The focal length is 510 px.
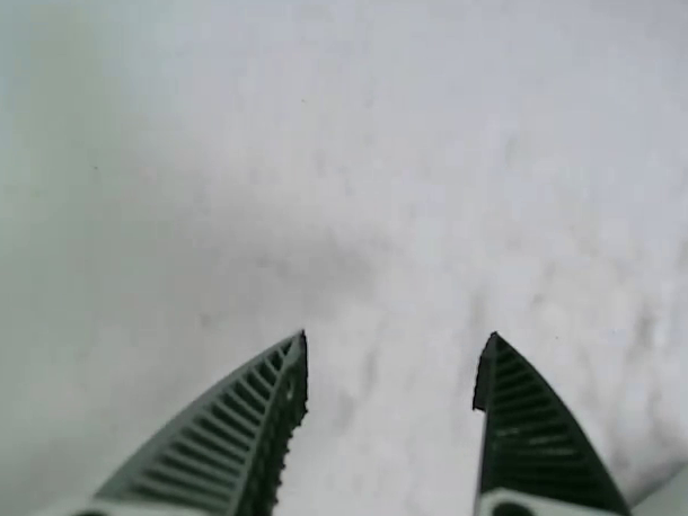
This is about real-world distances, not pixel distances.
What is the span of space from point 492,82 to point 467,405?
102 millimetres

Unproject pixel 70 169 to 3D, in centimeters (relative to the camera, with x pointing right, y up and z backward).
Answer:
(-8.6, 2.8, -15.9)

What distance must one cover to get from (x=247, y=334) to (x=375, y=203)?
57 mm

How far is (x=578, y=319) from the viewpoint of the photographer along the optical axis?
16.4 cm

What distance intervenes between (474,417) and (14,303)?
14.8cm

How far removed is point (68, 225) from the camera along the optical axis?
0.16 m

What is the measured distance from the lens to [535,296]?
6.43 inches

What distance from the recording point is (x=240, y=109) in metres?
0.16

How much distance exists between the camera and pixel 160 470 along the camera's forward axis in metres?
0.09

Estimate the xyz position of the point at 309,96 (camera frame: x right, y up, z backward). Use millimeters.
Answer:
(-11, 51, -161)

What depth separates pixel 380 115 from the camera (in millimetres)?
162

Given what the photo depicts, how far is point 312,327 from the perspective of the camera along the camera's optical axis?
6.30 inches

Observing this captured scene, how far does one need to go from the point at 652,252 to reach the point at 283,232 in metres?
0.12

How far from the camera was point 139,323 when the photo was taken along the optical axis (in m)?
0.16

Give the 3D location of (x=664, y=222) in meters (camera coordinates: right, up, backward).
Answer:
(0.102, 0.011, -0.166)

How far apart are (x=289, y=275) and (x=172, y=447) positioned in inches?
3.00

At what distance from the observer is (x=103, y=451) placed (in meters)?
0.16

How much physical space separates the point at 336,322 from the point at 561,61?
11.0cm
